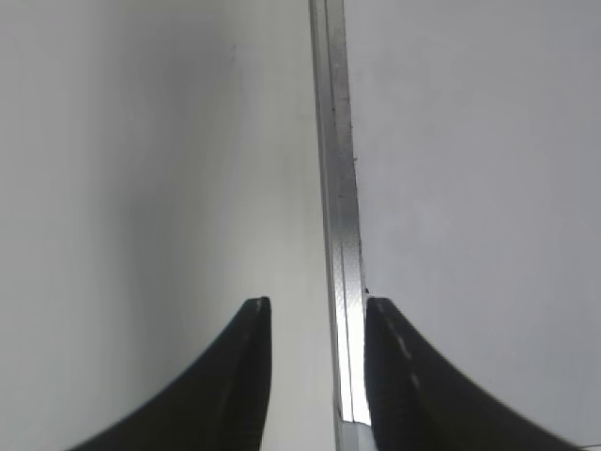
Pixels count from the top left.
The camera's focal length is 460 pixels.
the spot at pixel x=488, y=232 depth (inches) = 10
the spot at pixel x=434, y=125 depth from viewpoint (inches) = 10
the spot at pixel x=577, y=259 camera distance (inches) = 10
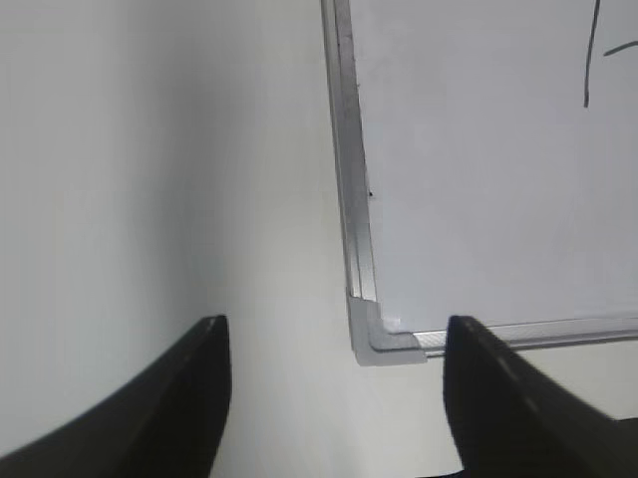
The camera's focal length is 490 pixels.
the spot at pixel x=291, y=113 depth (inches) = 13
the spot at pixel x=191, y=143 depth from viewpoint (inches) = 13
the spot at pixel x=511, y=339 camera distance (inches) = 13
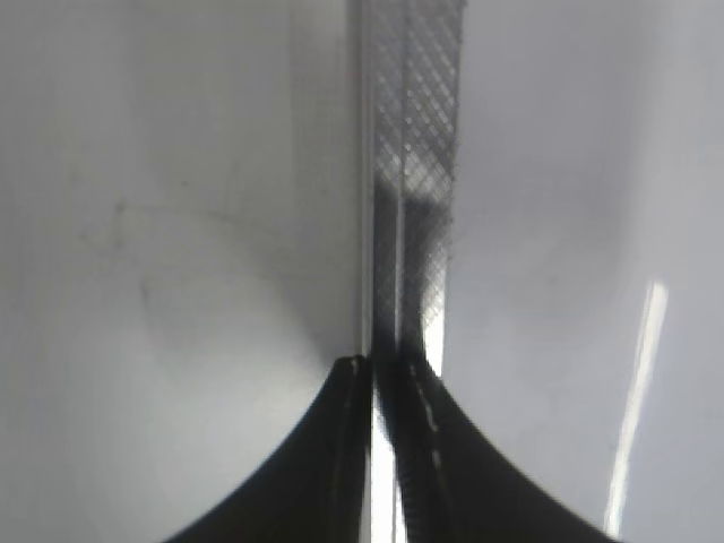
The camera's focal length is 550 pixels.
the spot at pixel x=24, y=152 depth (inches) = 4
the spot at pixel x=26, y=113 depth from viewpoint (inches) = 4
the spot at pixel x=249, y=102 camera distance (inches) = 4
